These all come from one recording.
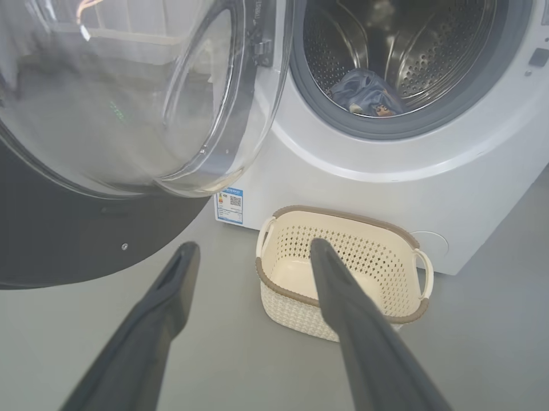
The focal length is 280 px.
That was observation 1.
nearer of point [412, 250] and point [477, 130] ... Point [477, 130].
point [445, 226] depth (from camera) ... 21.1 inches.
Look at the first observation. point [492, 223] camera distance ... 19.9 inches.
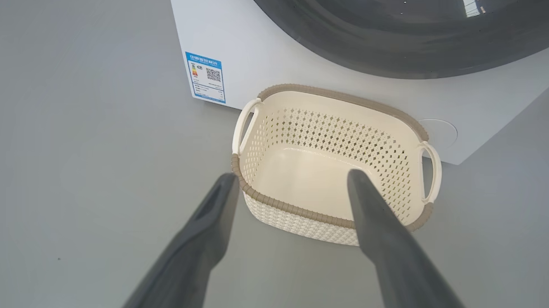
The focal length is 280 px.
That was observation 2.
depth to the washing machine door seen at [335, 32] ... 12.9 inches.
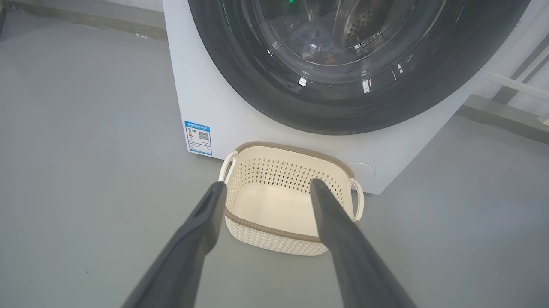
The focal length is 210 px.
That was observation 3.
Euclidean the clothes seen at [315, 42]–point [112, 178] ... 22.3 inches.
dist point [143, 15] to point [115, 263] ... 45.2 inches.
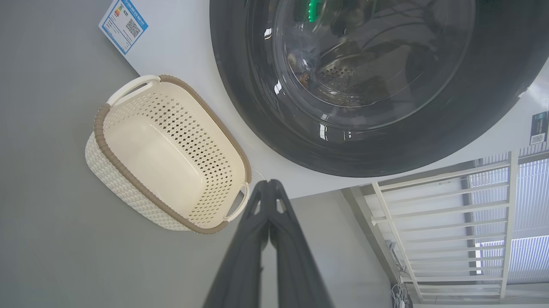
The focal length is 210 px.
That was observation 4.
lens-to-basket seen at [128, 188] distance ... 11.7 inches.
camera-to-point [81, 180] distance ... 13.3 inches.
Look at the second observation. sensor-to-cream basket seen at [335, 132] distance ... 19.7 inches.
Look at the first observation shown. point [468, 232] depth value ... 20.9 inches.
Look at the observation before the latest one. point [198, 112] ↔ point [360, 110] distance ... 13.9 inches.
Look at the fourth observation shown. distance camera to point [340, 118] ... 15.4 inches.
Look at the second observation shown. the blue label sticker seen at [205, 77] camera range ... 19.9 inches.
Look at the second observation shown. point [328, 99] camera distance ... 17.7 inches.
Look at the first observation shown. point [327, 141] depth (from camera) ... 19.7 inches.
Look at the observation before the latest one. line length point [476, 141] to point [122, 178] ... 56.3 inches.
